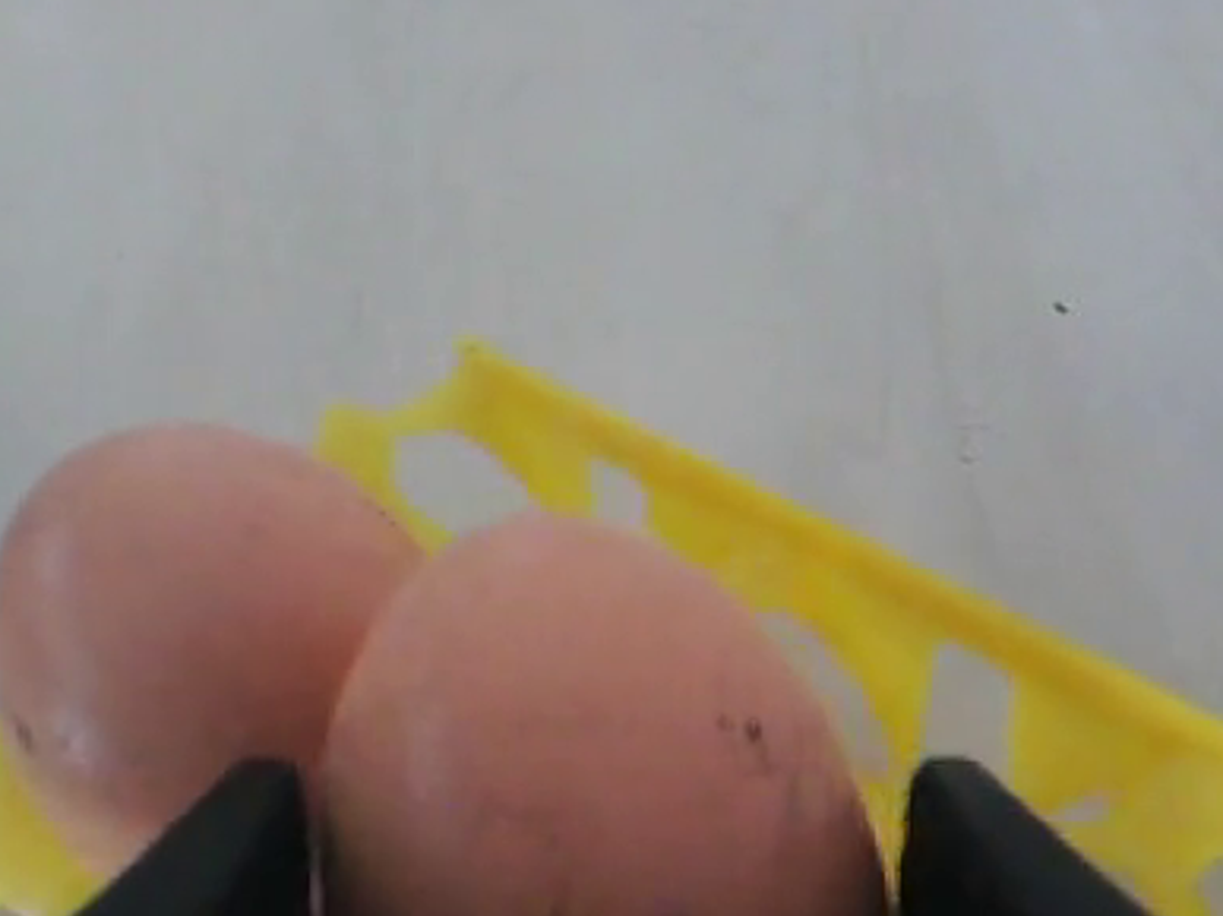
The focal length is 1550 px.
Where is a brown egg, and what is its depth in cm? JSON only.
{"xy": [605, 895], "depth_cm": 9.7}
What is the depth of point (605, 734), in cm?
10.1
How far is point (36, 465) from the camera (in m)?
0.243
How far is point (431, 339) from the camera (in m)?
0.240
